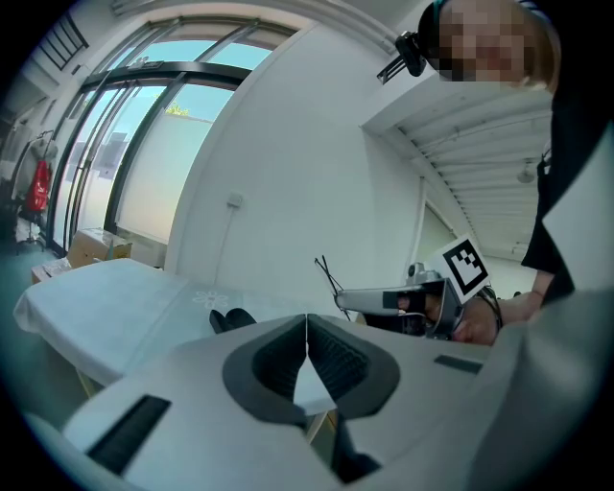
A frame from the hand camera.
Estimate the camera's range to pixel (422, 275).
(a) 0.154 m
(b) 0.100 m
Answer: a
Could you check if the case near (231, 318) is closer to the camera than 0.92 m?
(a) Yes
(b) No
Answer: a
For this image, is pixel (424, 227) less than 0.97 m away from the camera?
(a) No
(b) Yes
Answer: a
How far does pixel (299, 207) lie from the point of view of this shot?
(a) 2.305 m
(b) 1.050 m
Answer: b
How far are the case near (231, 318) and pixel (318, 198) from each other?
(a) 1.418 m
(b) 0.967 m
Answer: b
